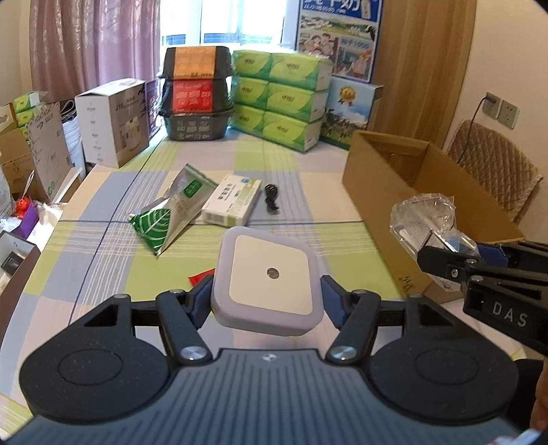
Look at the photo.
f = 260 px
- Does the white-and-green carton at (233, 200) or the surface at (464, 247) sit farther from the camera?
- The more distant is the white-and-green carton at (233, 200).
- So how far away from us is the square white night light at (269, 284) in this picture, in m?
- Estimated at 0.136 m.
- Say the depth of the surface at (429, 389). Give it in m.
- It's 0.040 m away.
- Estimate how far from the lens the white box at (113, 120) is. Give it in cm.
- Roughly 45.6 cm from the viewpoint.
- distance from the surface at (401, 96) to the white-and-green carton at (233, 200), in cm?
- That's roughly 75.5 cm.
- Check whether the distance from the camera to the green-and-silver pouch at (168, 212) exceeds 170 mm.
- Yep.
